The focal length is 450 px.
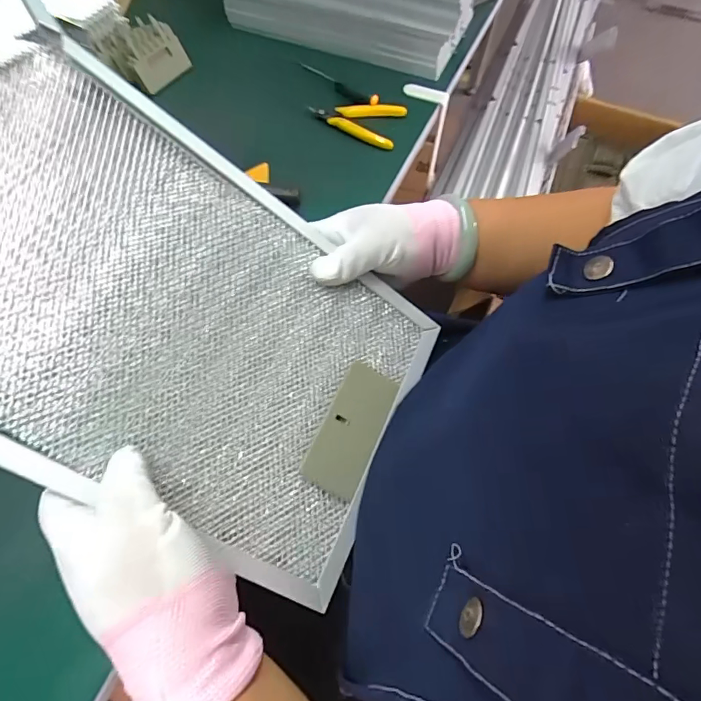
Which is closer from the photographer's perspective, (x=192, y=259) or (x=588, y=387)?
(x=588, y=387)

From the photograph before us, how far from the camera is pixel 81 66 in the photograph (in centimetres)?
29.0

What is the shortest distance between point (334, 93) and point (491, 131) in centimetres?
31.4

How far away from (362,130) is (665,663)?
550 millimetres

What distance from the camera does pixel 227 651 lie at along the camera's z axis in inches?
8.60

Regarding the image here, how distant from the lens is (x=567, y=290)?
236mm

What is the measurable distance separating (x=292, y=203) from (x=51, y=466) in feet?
1.14

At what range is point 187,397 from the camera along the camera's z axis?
0.28 meters

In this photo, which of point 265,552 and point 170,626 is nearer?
point 170,626

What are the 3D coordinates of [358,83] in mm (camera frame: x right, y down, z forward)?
(11, -375, 607)

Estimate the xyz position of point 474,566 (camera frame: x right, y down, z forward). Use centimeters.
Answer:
(5.2, 9.0, 20.0)

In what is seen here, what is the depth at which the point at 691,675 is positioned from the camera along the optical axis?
0.14 metres

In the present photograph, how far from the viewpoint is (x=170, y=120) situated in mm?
305

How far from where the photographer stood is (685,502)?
6.00 inches

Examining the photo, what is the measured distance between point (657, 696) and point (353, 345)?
0.23 meters

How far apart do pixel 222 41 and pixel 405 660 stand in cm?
77.2

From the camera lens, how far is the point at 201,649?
0.21 m

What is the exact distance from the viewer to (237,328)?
0.30 meters

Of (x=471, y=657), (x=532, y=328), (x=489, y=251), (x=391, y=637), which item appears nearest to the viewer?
(x=471, y=657)

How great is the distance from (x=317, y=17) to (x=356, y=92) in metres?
0.12

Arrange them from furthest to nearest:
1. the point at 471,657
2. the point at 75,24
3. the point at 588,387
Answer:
the point at 75,24 → the point at 588,387 → the point at 471,657

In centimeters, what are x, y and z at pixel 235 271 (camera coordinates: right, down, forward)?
(-7.8, -5.5, 30.4)

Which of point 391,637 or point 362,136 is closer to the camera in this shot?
point 391,637
